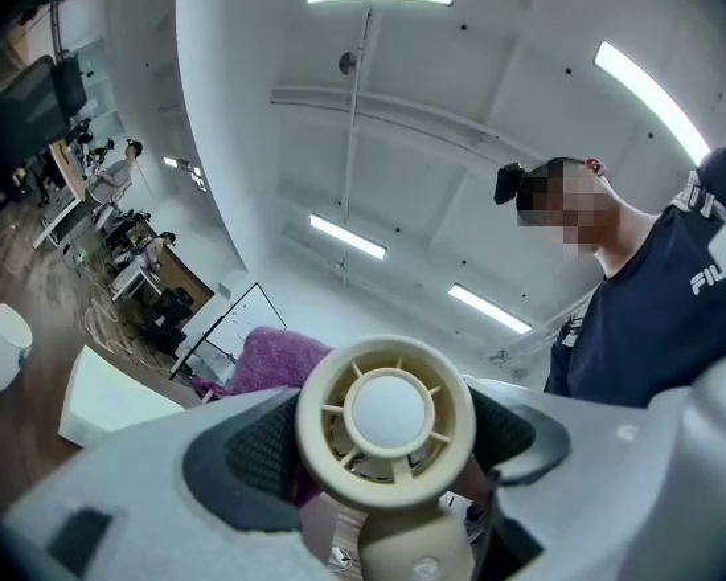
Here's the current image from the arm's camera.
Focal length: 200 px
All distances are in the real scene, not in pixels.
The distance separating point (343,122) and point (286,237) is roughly 2.45 meters.
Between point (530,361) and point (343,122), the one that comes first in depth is point (343,122).
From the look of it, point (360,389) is 0.09 meters from the camera.
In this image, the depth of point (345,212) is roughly 2.91 meters.
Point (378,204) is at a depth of 2.76 meters.
